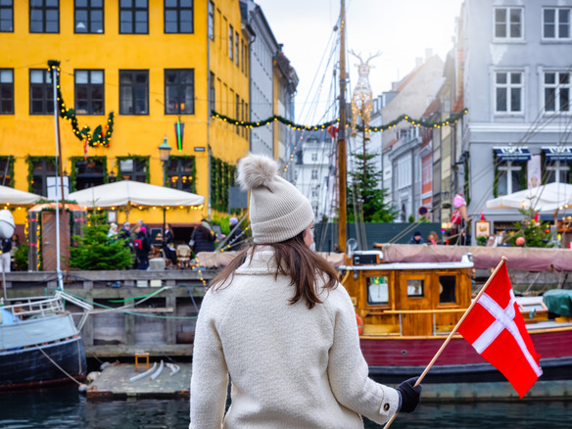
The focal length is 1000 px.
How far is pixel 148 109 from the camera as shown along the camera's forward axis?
3541 centimetres

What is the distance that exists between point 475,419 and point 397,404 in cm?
1330

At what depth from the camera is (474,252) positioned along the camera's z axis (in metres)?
21.8

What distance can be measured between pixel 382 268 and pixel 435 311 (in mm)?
1154

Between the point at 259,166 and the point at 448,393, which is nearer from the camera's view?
the point at 259,166

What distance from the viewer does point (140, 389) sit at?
17844mm

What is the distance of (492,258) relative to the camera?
21.9m

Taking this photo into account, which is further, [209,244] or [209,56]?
[209,56]

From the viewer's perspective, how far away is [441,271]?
1694cm

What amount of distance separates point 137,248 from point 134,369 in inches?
184

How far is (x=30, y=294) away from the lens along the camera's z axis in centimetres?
2212

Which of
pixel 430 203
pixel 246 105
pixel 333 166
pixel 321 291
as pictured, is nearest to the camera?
pixel 321 291

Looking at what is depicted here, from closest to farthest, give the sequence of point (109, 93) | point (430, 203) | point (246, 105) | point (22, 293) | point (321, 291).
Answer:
point (321, 291) → point (22, 293) → point (109, 93) → point (246, 105) → point (430, 203)

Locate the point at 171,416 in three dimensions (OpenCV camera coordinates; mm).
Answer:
(-1831, 3246, 16083)

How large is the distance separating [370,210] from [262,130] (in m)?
20.4

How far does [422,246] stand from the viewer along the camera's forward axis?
2175 cm

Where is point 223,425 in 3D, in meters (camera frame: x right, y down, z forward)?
(-0.21, 0.72, 3.44)

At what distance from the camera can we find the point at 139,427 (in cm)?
1529

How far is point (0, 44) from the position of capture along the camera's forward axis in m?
34.9

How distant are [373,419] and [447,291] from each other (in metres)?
13.8

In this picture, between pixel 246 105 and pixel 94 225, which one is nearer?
pixel 94 225

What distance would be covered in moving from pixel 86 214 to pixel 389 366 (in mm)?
10556

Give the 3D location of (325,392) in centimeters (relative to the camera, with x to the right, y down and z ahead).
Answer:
(13, 59, 333)
